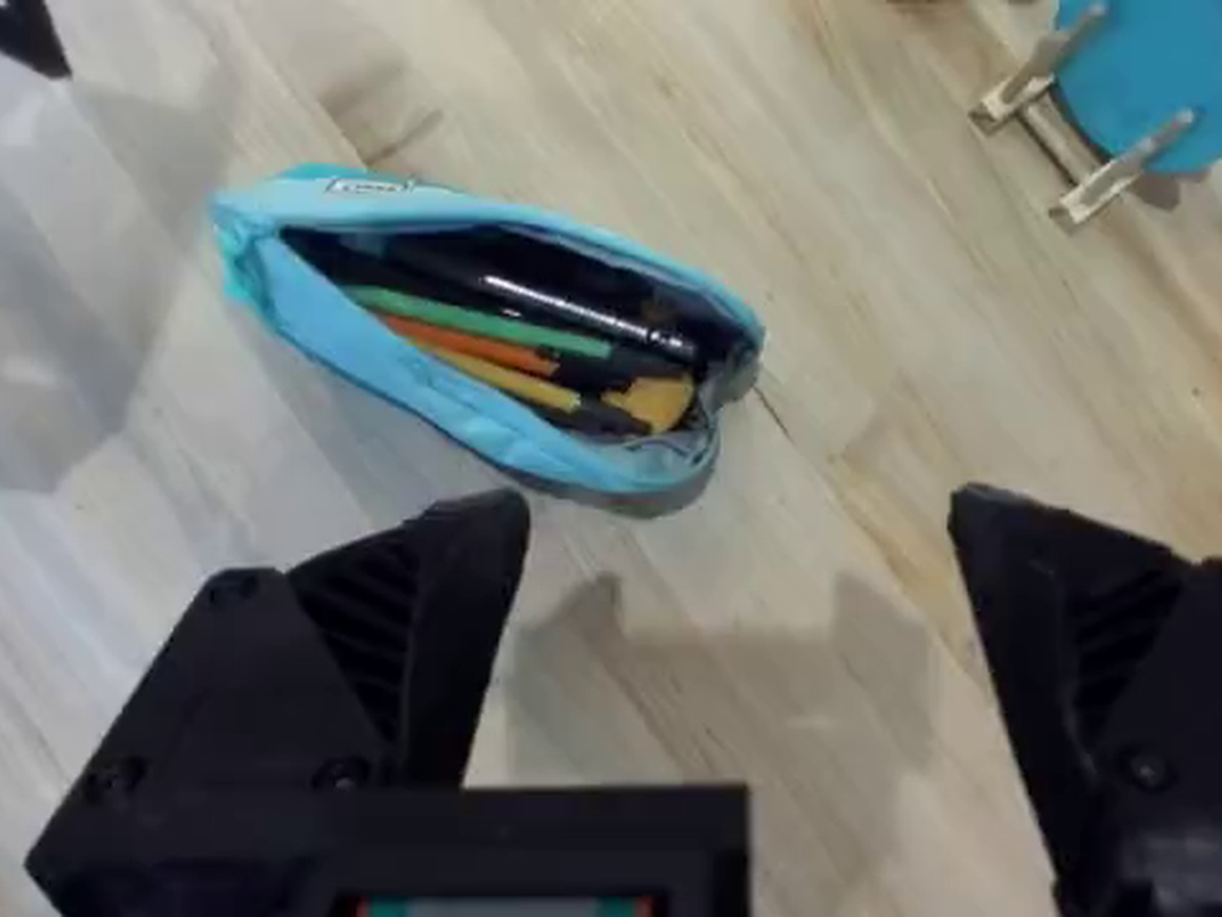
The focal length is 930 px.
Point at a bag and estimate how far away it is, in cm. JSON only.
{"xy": [329, 199], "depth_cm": 37.7}
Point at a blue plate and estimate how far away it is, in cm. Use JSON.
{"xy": [1177, 54], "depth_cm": 43.2}
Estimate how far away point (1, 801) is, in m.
0.386
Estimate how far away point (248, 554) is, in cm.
41.5
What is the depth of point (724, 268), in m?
0.466
